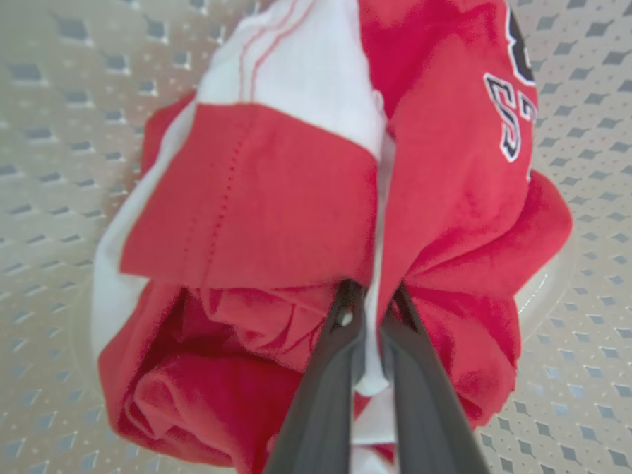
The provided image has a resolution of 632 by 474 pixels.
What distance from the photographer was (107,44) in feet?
0.30

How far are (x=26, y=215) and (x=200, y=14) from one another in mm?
80

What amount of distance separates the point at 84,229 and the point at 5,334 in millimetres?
45

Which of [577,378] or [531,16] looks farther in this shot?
[577,378]

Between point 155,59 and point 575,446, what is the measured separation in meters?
0.22

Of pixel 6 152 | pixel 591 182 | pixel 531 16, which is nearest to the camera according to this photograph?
pixel 6 152

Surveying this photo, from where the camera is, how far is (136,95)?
112mm

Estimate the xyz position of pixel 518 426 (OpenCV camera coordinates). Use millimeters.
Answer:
(104, 98, 159)

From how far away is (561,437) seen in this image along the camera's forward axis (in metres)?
0.14

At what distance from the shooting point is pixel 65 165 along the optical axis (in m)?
0.11

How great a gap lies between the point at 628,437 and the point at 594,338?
4.6cm

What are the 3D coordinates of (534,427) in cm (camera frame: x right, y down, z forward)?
(10.8, 9.5, 15.2)

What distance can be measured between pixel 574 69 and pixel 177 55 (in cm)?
13.9

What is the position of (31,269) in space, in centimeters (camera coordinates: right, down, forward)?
(-9.7, 1.1, 12.7)

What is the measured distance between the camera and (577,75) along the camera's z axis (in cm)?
11.9

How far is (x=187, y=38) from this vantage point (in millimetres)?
107

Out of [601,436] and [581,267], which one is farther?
[581,267]

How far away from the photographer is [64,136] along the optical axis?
0.345 feet

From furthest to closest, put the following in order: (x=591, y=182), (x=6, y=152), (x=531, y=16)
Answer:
(x=591, y=182) > (x=531, y=16) > (x=6, y=152)

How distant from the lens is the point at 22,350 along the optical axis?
5.43 inches

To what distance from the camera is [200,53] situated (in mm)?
115

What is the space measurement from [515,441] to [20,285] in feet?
0.73
